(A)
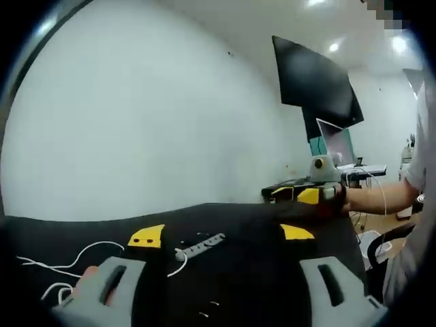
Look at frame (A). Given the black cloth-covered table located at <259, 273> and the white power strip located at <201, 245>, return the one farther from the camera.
the white power strip
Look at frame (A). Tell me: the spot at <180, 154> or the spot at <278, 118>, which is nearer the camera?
the spot at <180, 154>
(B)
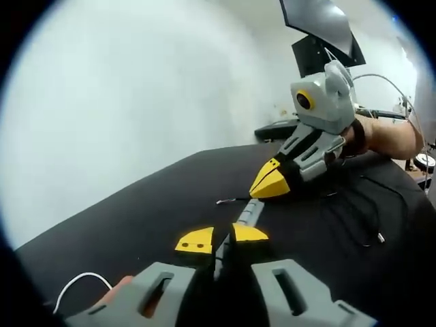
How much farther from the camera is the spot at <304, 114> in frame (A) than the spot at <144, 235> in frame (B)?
937 millimeters
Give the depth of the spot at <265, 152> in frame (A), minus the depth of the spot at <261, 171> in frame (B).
1270 millimeters
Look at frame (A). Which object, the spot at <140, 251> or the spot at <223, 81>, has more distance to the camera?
the spot at <223, 81>
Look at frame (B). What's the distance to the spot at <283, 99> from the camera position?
1777 millimeters
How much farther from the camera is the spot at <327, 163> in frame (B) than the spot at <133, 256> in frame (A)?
74 millimeters
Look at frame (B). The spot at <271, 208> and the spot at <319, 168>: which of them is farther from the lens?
the spot at <271, 208>
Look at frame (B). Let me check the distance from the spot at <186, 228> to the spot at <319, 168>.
167 millimeters
